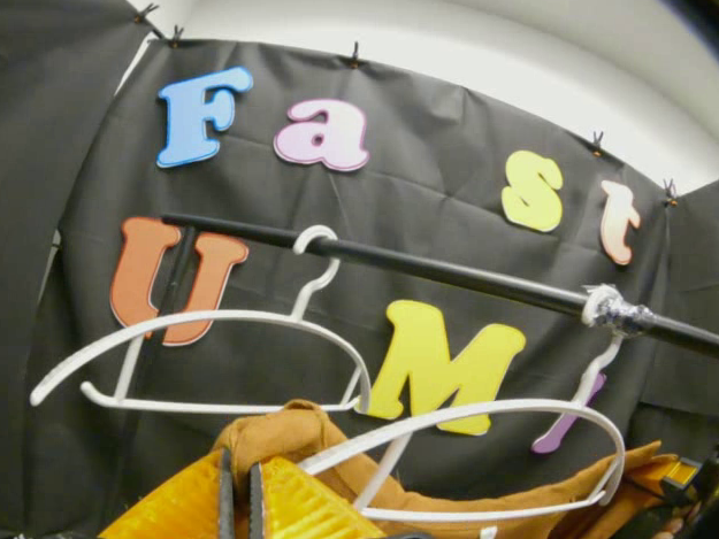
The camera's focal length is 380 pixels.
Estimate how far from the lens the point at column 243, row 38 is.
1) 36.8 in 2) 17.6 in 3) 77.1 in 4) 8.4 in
1)
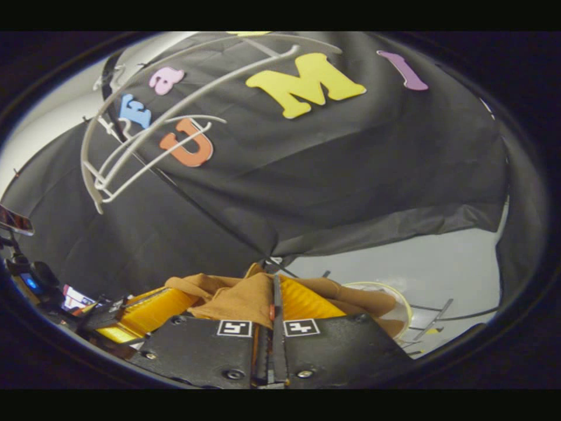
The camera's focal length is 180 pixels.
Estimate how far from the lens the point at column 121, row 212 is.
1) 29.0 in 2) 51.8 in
1)
